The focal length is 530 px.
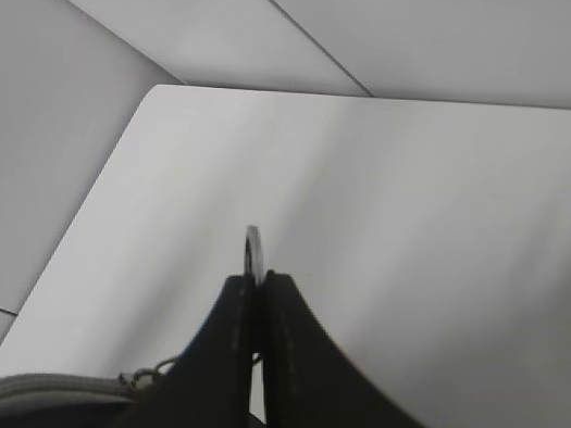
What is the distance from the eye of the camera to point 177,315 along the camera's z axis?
1.326 ft

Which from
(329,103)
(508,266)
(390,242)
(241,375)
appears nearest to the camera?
(241,375)

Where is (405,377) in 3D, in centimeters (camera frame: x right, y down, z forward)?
(5.2, 7.1, 23.7)

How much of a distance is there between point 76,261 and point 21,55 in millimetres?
251

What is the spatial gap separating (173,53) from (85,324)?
29.8cm

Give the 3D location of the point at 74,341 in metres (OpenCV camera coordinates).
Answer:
(-0.206, 0.125, 0.519)

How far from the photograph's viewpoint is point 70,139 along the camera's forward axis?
2.201ft

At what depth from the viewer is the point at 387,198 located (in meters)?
0.296

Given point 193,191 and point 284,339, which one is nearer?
point 284,339

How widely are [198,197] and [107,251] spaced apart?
0.162 m

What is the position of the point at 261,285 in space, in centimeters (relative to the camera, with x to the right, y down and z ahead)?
(-0.5, 1.5, 11.0)

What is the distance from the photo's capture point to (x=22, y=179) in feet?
2.127

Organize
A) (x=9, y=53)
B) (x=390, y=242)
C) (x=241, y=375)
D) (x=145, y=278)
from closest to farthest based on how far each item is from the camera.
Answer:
1. (x=241, y=375)
2. (x=390, y=242)
3. (x=145, y=278)
4. (x=9, y=53)

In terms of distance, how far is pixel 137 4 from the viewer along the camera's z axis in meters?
0.472

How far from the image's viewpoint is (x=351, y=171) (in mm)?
327

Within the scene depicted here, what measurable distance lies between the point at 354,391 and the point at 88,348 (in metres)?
0.467

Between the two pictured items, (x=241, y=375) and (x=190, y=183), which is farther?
(x=190, y=183)

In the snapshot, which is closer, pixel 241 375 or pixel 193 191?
pixel 241 375

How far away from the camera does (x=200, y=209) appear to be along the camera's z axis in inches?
17.69

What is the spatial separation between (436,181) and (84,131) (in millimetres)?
533

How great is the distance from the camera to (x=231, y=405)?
0.071m

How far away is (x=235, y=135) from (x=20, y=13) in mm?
346

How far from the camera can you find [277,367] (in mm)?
83
